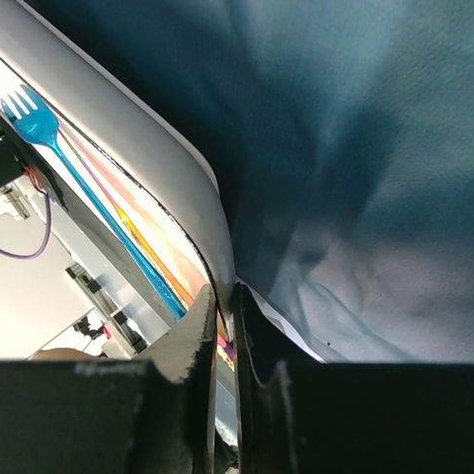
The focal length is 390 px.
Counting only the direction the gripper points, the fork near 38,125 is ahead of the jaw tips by 118 mm.
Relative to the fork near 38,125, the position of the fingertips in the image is lower.
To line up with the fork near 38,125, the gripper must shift left.
